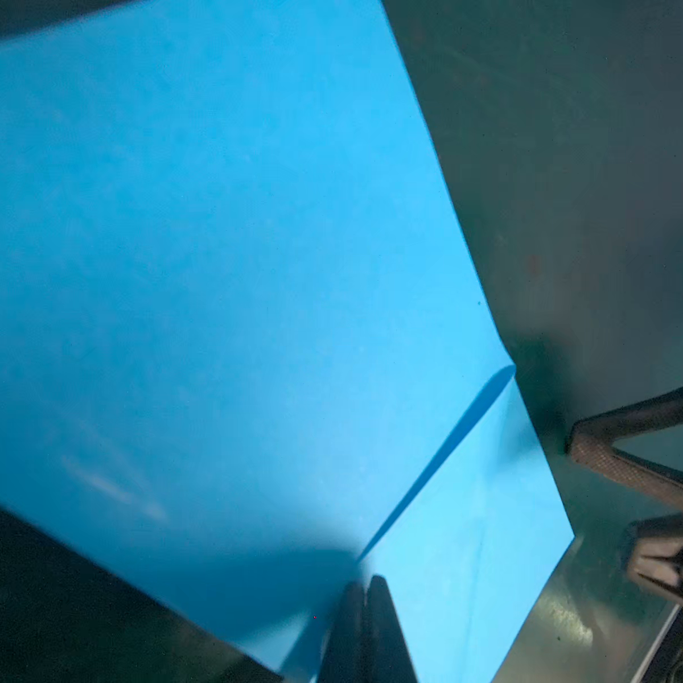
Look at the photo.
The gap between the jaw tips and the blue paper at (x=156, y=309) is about 74 mm.
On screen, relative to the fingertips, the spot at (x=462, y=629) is lower.
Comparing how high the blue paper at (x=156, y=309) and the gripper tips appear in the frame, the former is higher.
